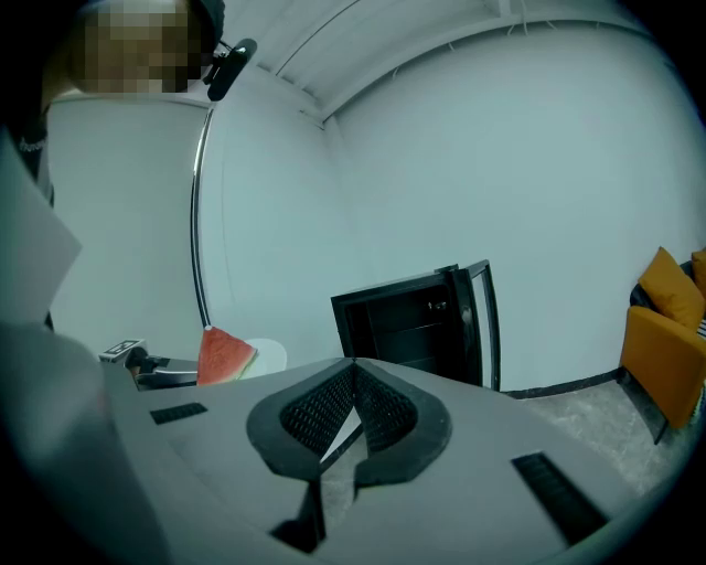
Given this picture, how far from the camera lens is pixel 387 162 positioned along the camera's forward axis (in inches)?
43.85

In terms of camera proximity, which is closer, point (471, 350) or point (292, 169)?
point (471, 350)

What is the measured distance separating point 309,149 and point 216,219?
101.7 centimetres

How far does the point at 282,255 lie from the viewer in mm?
845

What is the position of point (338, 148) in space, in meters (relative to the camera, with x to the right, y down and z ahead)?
(-0.156, -1.217, 1.323)

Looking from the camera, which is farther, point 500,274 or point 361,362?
point 500,274

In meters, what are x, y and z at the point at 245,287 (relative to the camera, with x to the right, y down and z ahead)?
(-0.486, 0.040, 0.663)

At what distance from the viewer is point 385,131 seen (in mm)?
1079

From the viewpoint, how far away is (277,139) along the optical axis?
0.93 meters

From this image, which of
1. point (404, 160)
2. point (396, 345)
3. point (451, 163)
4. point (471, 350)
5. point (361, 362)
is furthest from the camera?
point (404, 160)

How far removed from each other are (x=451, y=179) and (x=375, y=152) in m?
0.65

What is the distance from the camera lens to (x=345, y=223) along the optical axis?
4.366 feet

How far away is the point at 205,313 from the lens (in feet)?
1.76

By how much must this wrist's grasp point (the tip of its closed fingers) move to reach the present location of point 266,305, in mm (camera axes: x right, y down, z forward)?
(-407, 72, 617)

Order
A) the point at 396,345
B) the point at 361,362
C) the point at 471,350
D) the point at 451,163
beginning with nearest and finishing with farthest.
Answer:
the point at 361,362, the point at 471,350, the point at 396,345, the point at 451,163

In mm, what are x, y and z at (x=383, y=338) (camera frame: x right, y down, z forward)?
(131, 274, 733)

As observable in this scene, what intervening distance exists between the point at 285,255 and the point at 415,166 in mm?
1056

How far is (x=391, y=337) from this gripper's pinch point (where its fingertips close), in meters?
0.66

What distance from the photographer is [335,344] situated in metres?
0.99

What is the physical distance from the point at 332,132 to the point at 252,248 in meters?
1.47

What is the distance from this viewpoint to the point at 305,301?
89.2cm

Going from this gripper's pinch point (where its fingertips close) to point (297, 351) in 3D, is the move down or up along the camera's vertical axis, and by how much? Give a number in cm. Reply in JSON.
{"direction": "down", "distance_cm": 32.0}

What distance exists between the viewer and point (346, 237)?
4.251 feet

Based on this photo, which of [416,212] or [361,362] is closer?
[361,362]

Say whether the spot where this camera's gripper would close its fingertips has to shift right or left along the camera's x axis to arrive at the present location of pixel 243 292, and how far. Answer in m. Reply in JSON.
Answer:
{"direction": "left", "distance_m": 0.483}

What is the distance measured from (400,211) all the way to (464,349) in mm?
985

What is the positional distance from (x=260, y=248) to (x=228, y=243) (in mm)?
155
